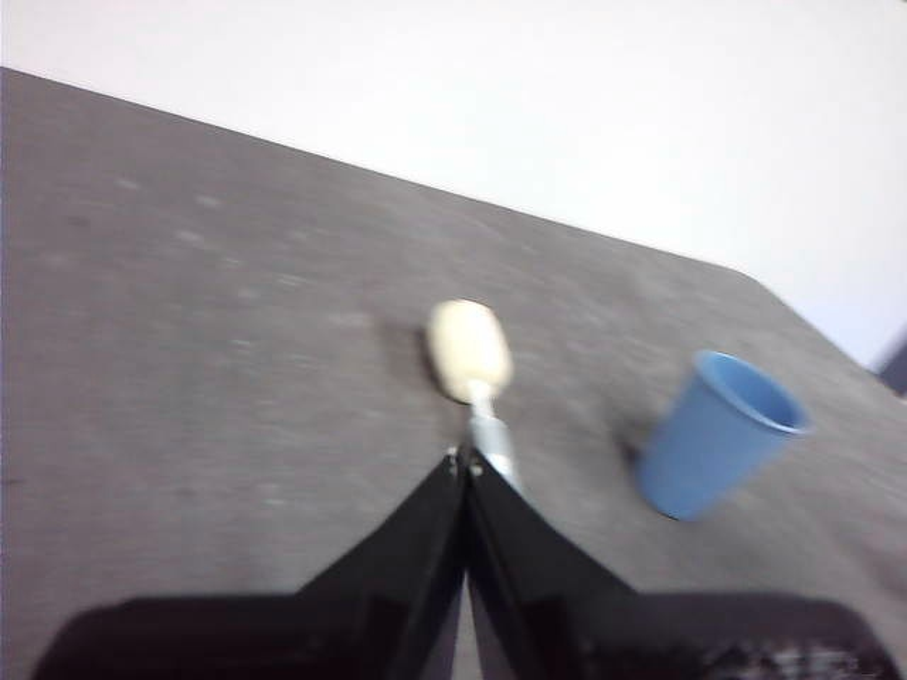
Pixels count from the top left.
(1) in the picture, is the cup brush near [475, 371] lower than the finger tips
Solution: No.
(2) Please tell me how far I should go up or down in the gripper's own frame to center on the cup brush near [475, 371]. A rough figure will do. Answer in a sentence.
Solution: You'd move 0.11 m down.
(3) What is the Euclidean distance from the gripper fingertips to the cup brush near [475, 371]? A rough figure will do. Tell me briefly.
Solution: Something like 0.33 m.
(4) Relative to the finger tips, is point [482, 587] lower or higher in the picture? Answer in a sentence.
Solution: In the picture, point [482, 587] appears lower than the finger tips.
